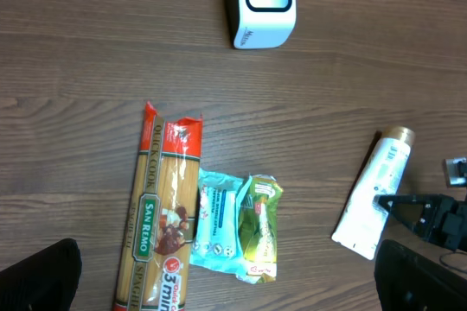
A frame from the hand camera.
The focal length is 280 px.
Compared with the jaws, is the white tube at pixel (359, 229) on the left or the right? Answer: right
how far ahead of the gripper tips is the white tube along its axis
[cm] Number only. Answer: 27.1
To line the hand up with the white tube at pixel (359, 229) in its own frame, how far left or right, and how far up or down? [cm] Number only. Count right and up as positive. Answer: [21.2, -22.2]
